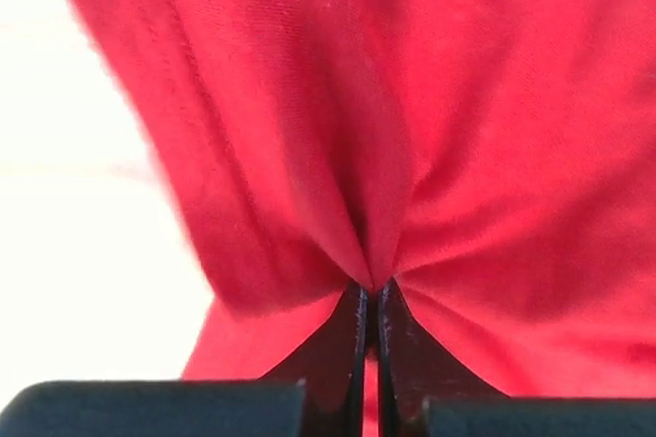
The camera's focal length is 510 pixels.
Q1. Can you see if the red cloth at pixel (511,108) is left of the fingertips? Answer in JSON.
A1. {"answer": false}

